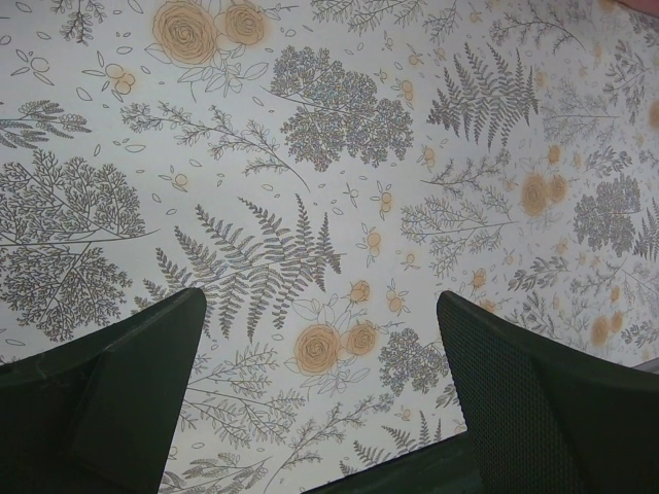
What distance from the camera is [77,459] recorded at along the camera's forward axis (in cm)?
7.5

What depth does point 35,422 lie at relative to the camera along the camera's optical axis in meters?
0.064

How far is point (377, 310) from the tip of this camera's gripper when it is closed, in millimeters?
197

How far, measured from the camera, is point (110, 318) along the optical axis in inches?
9.58

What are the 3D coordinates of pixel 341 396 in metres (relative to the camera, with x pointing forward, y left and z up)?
(0.327, -0.016, -0.118)

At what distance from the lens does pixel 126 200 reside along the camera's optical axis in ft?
0.798

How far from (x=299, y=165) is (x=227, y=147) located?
54 millimetres

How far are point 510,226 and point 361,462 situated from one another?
10.56 inches

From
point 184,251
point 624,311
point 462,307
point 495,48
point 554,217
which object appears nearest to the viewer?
point 462,307

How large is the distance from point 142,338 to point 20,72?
202mm

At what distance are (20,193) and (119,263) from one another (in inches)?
2.49

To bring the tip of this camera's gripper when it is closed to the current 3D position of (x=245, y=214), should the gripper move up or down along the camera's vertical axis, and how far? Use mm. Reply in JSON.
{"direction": "up", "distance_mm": 43}

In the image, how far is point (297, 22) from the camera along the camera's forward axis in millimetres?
288

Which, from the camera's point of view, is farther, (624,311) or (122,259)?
(624,311)

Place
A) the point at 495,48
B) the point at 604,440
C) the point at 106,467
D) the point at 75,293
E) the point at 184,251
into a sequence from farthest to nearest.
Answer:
the point at 495,48
the point at 184,251
the point at 75,293
the point at 106,467
the point at 604,440

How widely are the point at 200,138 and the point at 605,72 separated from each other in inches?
19.31

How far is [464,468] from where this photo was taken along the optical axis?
0.403 metres

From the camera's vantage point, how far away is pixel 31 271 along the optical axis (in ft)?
0.732

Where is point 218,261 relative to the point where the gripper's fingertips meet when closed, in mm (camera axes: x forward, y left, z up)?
(123, 68, 10)

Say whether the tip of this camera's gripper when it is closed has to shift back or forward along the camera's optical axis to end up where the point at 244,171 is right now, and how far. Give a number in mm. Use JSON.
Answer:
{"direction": "forward", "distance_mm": 128}

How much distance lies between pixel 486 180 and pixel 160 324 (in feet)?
1.170

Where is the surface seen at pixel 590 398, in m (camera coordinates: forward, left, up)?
(0.064, -0.043, -0.024)

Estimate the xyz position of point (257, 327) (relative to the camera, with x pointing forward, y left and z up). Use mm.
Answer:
(289, 45, -55)

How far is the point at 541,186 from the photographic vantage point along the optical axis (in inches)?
16.98

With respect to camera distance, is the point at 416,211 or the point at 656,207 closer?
the point at 416,211

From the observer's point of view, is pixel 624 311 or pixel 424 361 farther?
pixel 624 311

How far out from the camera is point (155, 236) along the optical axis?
25.3 cm
